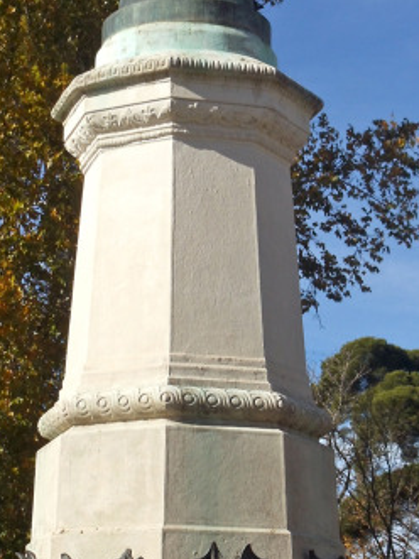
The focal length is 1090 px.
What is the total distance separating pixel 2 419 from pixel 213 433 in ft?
28.0

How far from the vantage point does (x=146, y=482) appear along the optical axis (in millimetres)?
5125

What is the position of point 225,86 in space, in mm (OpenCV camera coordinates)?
(89, -1061, 5957)

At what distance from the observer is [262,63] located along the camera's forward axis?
6.08 meters

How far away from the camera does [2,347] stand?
1349cm

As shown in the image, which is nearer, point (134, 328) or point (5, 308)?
point (134, 328)

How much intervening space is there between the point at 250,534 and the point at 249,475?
27 centimetres

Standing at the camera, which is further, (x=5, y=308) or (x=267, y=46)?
(x=5, y=308)

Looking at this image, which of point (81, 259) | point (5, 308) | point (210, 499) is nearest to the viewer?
point (210, 499)

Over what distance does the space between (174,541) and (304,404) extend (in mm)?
1112

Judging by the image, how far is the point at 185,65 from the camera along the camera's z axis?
19.2ft

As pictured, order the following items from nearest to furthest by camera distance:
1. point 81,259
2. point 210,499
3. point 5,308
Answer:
1. point 210,499
2. point 81,259
3. point 5,308

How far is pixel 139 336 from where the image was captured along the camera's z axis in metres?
5.62

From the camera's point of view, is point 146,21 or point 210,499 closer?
point 210,499

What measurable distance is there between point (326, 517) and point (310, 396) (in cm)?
68

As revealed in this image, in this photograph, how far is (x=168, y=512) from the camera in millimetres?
5035

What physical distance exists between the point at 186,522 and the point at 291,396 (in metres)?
0.98

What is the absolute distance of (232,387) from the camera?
542 cm

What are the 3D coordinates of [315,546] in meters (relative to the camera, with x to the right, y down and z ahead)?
(0.51, 1.29, 5.39)

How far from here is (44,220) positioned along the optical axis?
14.7 m

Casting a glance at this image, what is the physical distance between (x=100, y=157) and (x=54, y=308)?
8.91 meters

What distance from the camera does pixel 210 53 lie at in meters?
6.04

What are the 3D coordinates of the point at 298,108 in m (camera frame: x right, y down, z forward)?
(0.52, -0.99, 6.31)
